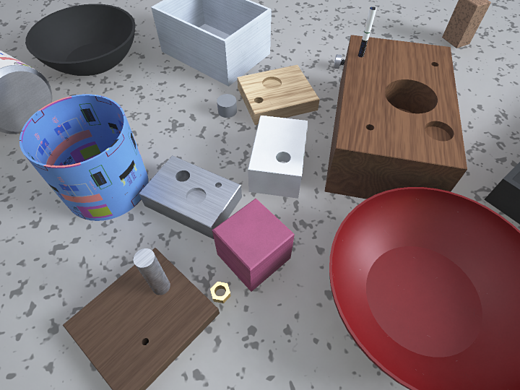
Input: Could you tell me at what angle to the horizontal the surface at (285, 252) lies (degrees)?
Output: Approximately 90 deg
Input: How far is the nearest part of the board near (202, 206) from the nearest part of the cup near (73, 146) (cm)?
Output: Approximately 0.6 centimeters
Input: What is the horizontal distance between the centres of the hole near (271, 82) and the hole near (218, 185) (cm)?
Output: Approximately 14.4 centimeters
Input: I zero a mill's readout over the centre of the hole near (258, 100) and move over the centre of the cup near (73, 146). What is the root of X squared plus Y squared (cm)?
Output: Approximately 16.5 centimeters
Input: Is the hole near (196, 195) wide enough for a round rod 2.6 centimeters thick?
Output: No
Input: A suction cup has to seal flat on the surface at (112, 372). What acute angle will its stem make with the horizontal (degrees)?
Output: Approximately 90 deg
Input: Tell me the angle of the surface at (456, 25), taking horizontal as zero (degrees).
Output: Approximately 90 deg
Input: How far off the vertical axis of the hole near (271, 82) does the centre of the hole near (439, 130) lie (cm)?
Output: Approximately 16.9 centimeters
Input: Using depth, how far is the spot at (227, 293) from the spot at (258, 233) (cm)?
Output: Approximately 5.0 centimeters
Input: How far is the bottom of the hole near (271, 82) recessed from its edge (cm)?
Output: Approximately 0.4 centimeters
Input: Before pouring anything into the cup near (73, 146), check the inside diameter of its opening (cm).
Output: Approximately 7.1 centimeters
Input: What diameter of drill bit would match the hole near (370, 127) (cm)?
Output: Approximately 0.7 centimeters
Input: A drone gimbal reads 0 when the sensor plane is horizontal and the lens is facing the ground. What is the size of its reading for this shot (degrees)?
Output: Approximately 35 deg
